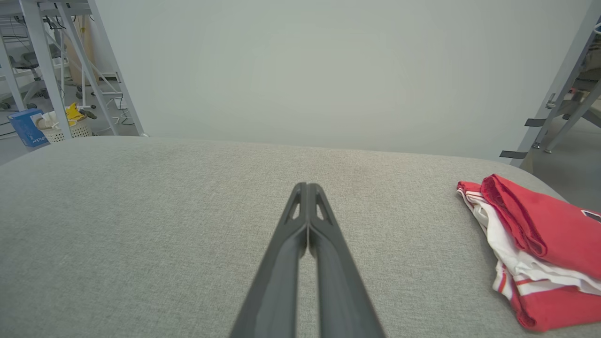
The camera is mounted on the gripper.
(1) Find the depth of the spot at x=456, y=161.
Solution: 43.0 centimetres
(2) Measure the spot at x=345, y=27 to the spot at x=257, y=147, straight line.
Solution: 34.3 centimetres
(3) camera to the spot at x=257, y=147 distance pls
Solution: 46.8 centimetres
